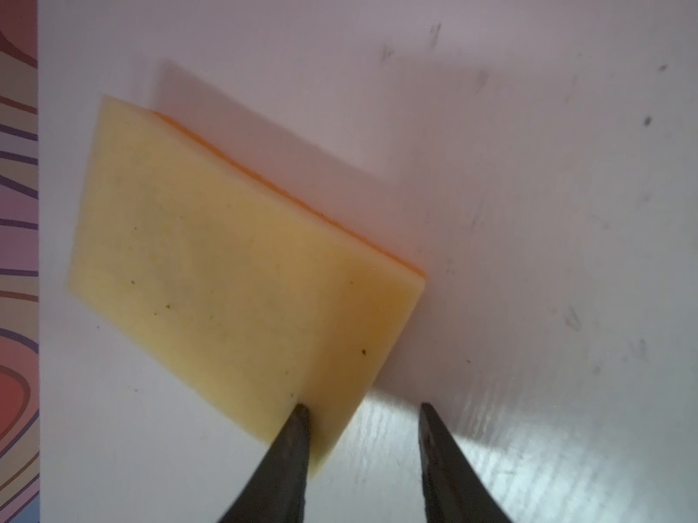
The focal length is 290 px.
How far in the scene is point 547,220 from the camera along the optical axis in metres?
0.078

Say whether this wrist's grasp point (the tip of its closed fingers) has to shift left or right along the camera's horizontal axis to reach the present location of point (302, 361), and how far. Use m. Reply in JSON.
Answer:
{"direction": "left", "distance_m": 0.018}

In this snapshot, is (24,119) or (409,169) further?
(24,119)

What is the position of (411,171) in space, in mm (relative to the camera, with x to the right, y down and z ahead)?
(19, -26, 88)

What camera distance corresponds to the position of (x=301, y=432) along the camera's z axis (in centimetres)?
8.3

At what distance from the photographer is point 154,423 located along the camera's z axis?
0.475 ft

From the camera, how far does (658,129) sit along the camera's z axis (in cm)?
6.7

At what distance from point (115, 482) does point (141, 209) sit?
0.151 metres

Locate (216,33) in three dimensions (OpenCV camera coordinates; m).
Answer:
(-0.046, -0.074, 0.103)

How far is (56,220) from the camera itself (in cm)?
14.5

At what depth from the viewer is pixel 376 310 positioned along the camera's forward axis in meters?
0.078

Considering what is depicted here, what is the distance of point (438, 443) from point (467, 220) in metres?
0.057

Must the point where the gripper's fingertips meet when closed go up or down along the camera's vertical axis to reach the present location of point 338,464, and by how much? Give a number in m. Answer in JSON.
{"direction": "down", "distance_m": 0.023}

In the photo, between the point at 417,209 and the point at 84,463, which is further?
the point at 84,463

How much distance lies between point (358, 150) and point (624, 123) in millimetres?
70

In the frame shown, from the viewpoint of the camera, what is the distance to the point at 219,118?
0.352 ft

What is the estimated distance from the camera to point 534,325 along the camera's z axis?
0.273ft

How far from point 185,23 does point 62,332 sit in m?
0.152

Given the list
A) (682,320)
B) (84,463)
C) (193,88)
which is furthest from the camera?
(84,463)

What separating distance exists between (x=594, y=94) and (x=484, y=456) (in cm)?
10.3

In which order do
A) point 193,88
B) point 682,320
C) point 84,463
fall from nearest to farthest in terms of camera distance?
1. point 682,320
2. point 193,88
3. point 84,463

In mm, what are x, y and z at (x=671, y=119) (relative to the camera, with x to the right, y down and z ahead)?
(78, -32, 66)

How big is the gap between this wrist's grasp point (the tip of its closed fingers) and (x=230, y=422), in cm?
6.5

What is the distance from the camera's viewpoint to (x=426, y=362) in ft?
0.312

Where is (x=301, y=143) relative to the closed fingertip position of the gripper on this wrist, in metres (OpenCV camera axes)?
(-0.020, -0.086, 0.004)

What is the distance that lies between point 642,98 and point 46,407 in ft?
0.933
